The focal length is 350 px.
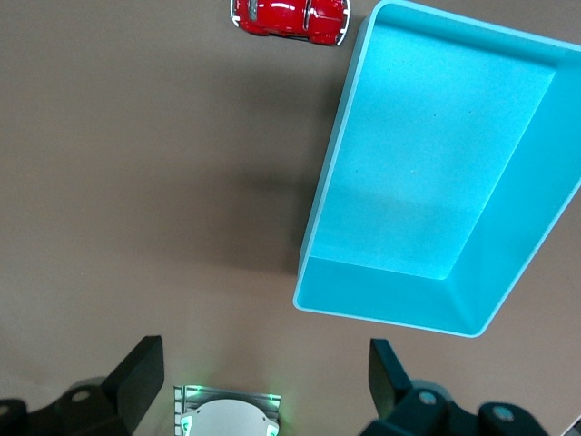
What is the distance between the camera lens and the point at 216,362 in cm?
60.5

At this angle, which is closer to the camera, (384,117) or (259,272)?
(384,117)

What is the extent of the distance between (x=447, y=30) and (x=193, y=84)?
0.261 metres

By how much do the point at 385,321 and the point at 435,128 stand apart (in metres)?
0.235

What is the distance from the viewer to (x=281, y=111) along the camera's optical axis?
399 mm

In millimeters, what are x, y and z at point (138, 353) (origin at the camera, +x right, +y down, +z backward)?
(-58, 50, -131)

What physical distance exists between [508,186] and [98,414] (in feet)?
1.489

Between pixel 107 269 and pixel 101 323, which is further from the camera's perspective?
pixel 101 323

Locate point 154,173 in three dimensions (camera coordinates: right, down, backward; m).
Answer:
(-0.171, -0.058, -0.435)

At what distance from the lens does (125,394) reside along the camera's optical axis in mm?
117

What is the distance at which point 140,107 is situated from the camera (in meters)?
0.397

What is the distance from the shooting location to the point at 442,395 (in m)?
0.106

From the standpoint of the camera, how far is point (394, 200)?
1.480 ft

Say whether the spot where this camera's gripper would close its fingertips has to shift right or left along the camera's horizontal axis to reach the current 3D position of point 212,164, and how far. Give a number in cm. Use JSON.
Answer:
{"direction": "left", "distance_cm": 8.7}

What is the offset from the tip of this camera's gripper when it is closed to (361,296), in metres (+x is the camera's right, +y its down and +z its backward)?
(0.099, 0.039, -0.285)

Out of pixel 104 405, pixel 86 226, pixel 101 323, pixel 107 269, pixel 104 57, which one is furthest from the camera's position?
pixel 101 323

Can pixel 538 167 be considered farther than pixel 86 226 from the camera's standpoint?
No

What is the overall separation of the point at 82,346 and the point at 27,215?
251 millimetres

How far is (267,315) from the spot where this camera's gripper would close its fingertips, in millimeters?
398

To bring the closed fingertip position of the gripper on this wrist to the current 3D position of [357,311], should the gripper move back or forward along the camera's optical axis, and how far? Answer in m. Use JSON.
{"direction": "forward", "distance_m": 0.262}

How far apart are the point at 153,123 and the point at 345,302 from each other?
1.026 ft

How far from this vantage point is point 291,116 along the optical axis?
40.1 cm

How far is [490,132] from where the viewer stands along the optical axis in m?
0.407

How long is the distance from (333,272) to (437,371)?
1.009ft

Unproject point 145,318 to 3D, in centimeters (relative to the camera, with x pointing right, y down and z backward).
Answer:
(-23.4, 15.7, -55.5)

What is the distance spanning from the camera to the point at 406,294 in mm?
469

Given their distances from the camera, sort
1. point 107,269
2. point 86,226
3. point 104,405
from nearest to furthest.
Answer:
point 104,405 < point 86,226 < point 107,269
